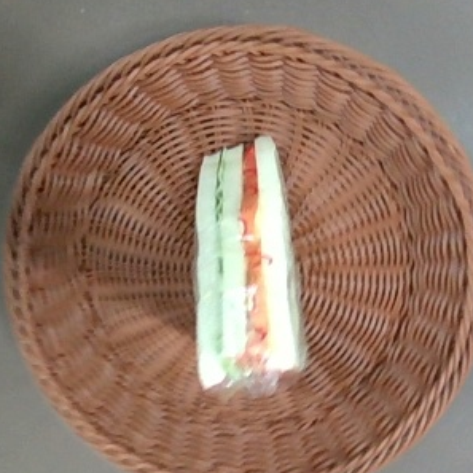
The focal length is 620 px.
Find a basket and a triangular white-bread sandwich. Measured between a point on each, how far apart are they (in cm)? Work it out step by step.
Basket: pixel (386, 199), depth: about 39.2 cm
Triangular white-bread sandwich: pixel (247, 284), depth: about 31.8 cm
Gap in the image plane: about 10.4 cm
Depth gap = 39.2 - 31.8 = 7.4 cm
Total distance = sqrt(gap in the image plane^2 + depth gap^2) = sqrt(10.4^2 + 7.4^2) = 12.8 cm
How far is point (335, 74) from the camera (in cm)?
34.1
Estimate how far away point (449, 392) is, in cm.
37.8
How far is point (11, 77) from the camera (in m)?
0.402
